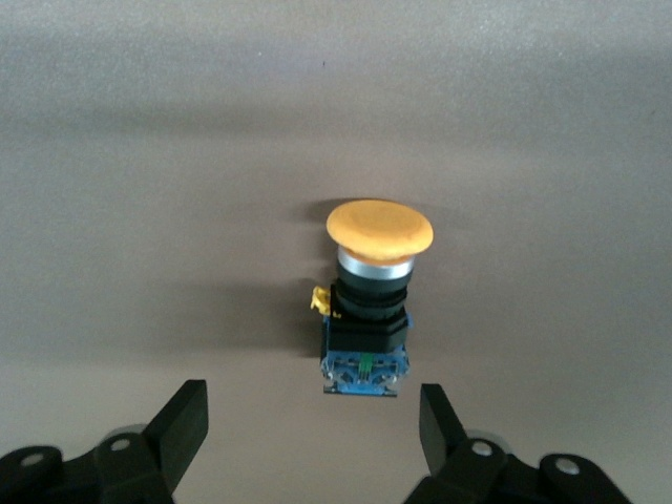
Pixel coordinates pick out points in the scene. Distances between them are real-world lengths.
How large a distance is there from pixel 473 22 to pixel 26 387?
259 mm

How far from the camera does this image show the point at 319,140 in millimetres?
151

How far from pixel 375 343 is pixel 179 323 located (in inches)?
3.66

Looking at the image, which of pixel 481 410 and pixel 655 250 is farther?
pixel 481 410

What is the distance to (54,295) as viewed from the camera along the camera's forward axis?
180 mm

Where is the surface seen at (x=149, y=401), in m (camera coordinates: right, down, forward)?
(-0.098, 0.075, 0.210)

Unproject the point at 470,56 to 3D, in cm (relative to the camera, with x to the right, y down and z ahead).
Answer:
(4.5, -6.9, 13.8)

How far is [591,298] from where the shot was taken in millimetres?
183

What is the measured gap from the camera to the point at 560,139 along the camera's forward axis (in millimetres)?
151

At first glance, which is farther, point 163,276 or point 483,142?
point 163,276

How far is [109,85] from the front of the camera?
142 millimetres

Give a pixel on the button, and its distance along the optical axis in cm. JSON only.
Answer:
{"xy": [369, 305], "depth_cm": 15.3}

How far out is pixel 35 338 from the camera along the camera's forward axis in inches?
7.51

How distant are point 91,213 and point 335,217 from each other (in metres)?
0.100

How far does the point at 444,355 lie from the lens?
19.8cm

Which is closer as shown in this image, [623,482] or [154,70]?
[154,70]

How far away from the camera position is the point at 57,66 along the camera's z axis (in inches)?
5.47
